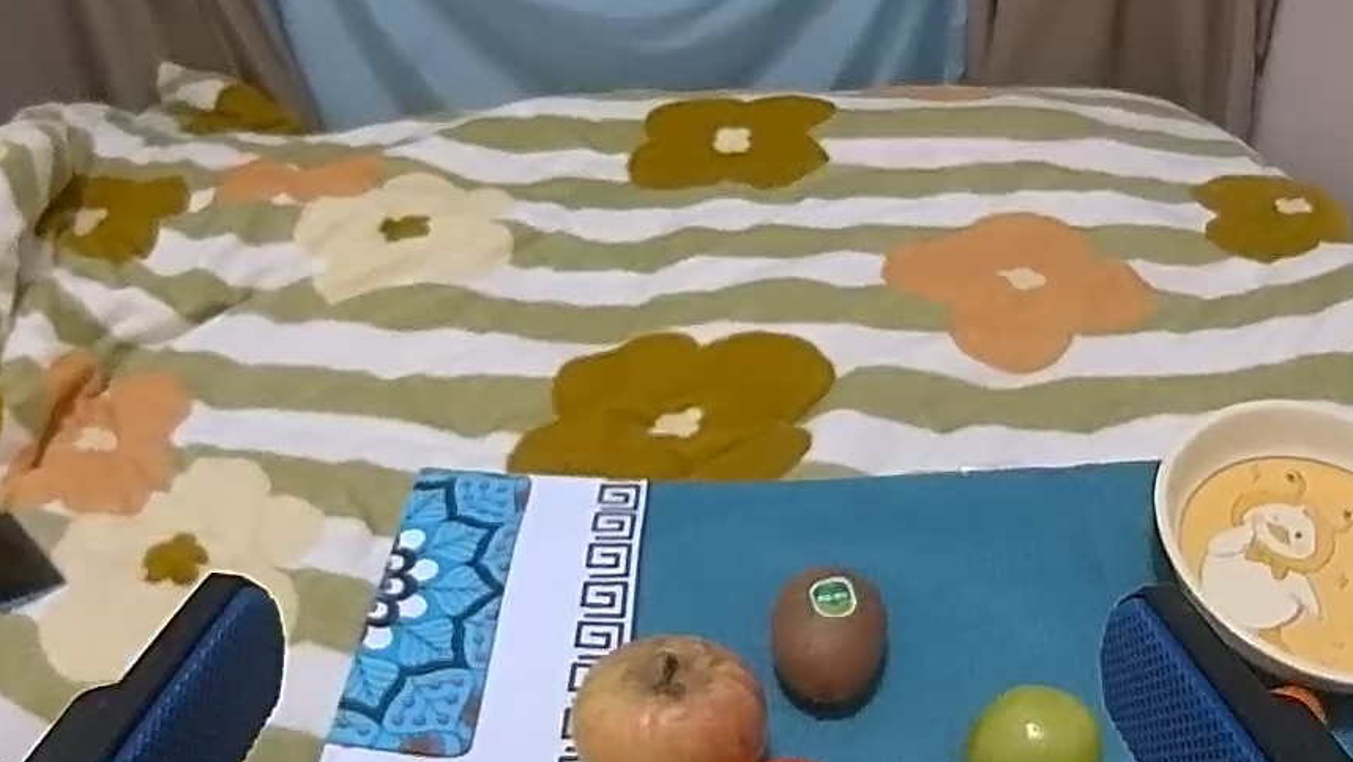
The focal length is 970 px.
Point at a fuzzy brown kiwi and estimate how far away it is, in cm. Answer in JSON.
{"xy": [827, 638], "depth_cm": 38.3}
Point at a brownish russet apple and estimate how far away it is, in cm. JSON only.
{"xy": [669, 724], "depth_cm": 32.2}
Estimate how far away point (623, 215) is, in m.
1.180
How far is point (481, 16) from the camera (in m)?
1.639
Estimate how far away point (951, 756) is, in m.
0.363
